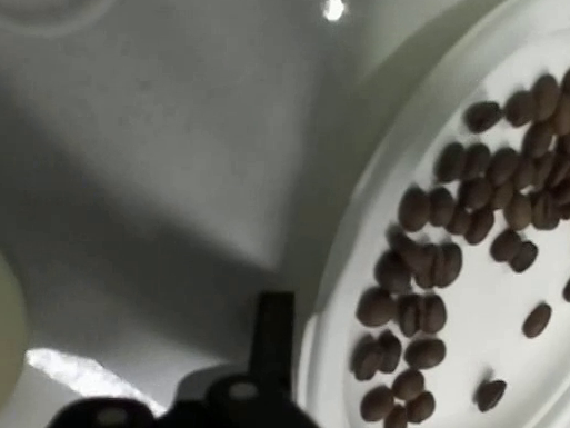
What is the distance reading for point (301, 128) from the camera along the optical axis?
0.510 feet

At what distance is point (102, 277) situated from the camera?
13.9cm

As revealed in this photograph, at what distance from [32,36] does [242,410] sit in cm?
6.1

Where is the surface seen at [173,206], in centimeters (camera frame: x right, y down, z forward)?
(-1.9, -0.1, 14.3)

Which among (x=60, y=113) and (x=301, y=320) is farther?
(x=301, y=320)

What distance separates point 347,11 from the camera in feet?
0.500

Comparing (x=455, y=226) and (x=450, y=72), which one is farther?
(x=455, y=226)

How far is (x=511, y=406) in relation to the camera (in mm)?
240

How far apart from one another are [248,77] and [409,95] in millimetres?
40

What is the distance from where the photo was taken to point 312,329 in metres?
0.166

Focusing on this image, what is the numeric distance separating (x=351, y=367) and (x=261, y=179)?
0.054 metres

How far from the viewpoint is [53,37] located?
11.9cm

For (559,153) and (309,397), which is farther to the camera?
(559,153)

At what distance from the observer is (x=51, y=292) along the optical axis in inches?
5.27

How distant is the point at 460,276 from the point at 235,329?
0.063 m

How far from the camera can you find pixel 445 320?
196mm

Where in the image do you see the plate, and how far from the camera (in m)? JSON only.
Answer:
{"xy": [479, 320], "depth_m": 0.211}

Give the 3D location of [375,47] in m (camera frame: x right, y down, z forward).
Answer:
(0.018, -0.032, 0.159)
